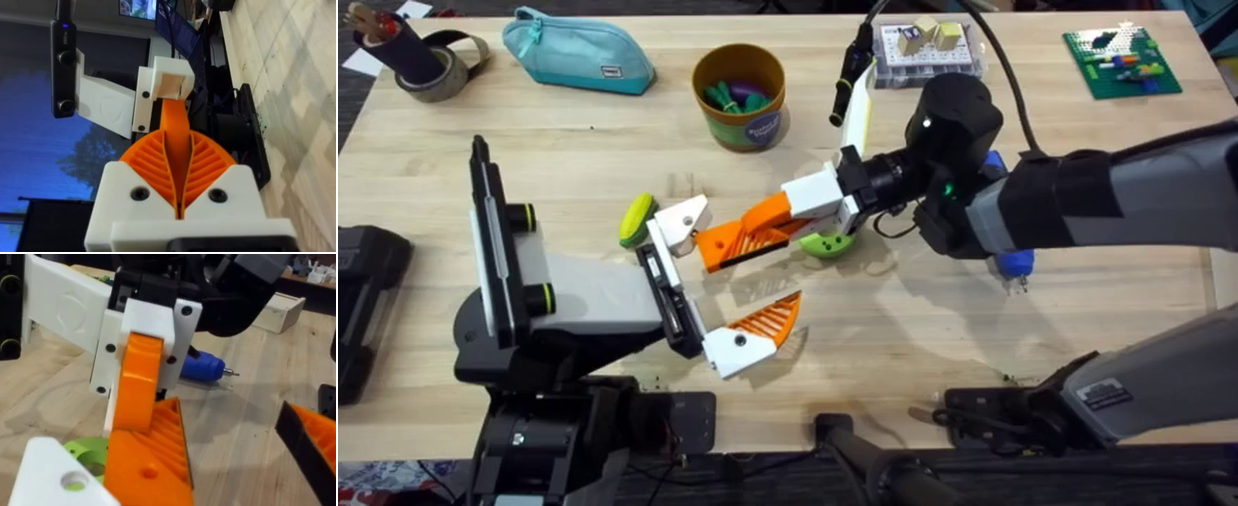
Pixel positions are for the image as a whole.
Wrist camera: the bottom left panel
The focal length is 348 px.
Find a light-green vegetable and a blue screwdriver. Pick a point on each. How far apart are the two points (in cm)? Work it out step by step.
Light-green vegetable: at (88, 454), depth ≈ 36.6 cm
Blue screwdriver: at (204, 368), depth ≈ 52.2 cm
Offset in the image plane ≈ 19.0 cm
Depth offset = 52.2 − 36.6 = 15.6 cm
Total distance = √(offset in the image plane² + depth offset²) = √(19.0² + 15.6²) = 24.6 cm
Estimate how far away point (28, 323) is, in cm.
24.5
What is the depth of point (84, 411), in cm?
46.4
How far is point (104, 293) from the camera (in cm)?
20.5
